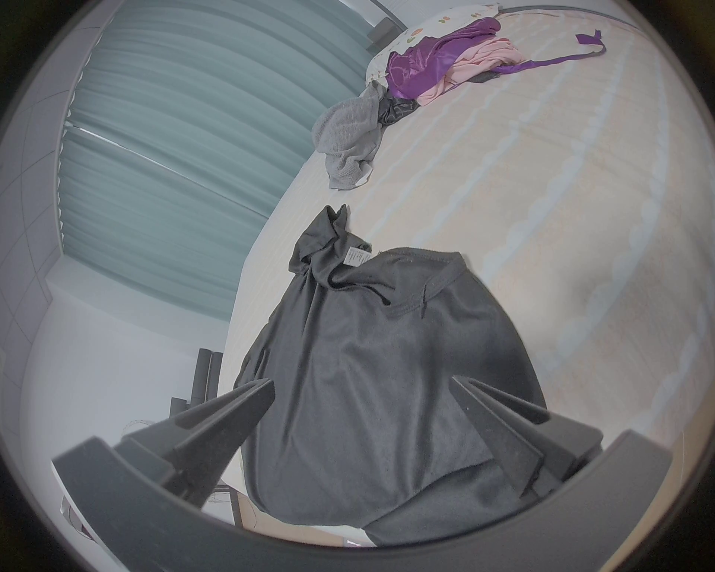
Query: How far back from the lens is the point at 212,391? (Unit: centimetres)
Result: Approx. 166.1 centimetres
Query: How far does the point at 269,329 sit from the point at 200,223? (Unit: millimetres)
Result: Approx. 1649 millimetres
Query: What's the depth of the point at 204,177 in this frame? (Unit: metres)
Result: Approx. 1.109 metres
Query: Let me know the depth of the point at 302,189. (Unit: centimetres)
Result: Approx. 71.6 centimetres
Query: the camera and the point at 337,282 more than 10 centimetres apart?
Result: Yes
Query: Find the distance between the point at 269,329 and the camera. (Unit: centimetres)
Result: Approx. 38.6 centimetres
